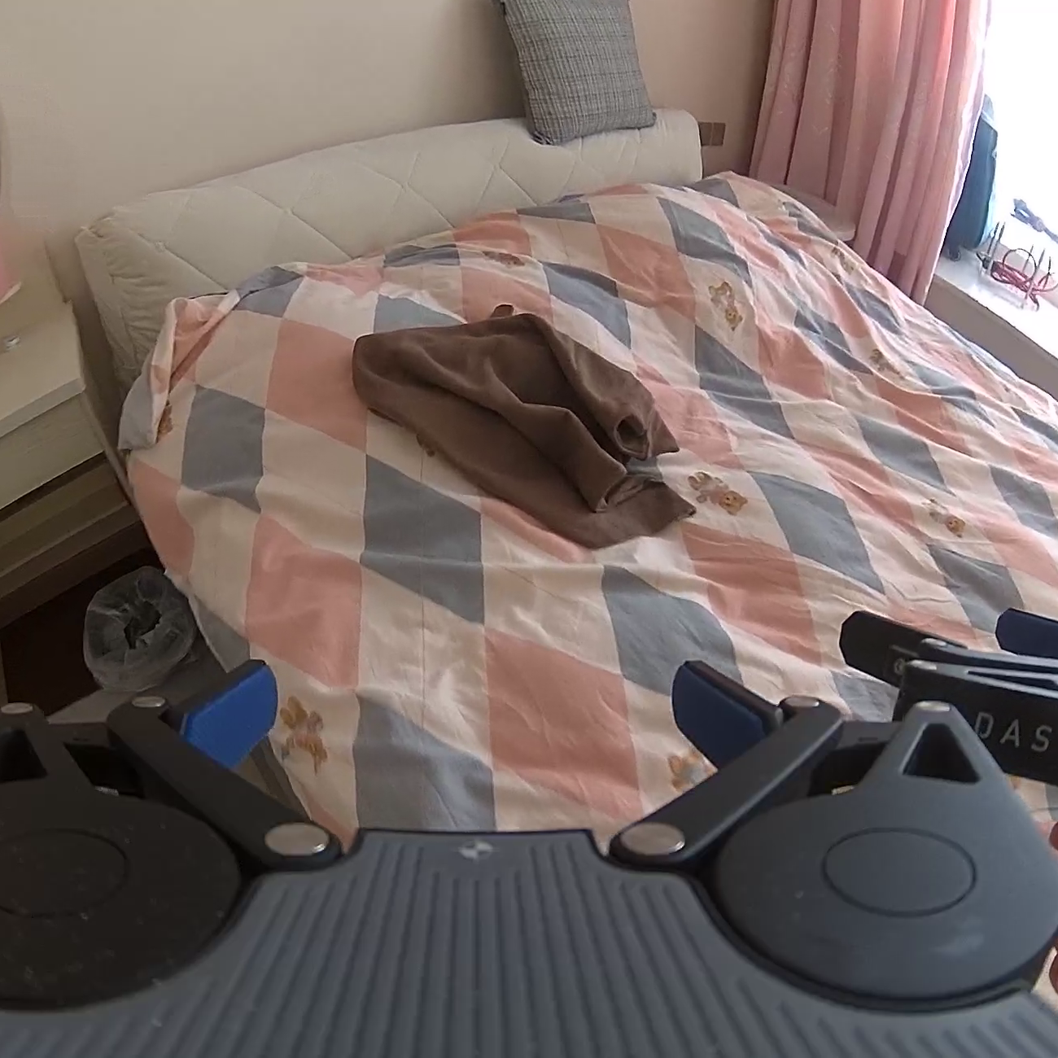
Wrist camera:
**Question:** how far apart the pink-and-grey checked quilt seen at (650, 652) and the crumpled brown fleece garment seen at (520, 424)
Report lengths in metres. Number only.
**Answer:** 0.272

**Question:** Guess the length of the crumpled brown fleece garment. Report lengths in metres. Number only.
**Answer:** 0.403

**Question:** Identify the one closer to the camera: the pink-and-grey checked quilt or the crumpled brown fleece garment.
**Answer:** pink-and-grey checked quilt

